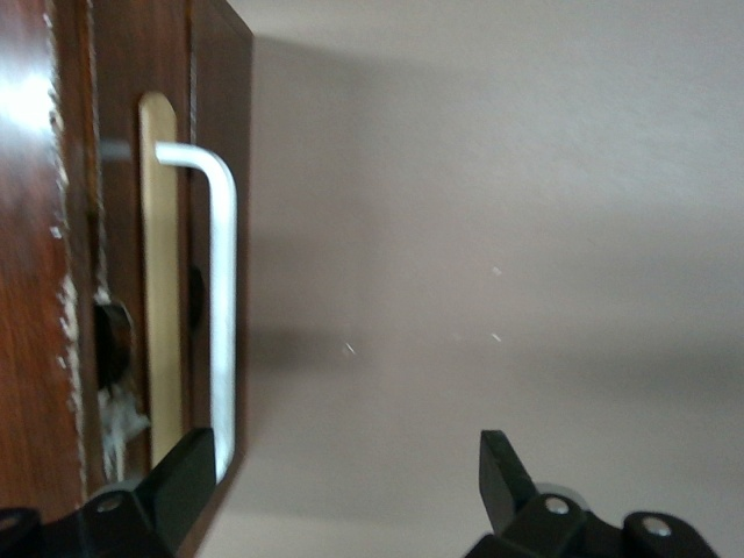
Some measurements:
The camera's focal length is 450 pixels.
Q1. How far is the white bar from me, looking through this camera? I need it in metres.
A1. Its depth is about 0.197 m.

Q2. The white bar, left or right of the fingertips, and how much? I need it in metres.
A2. 0.079 m to the left or so.

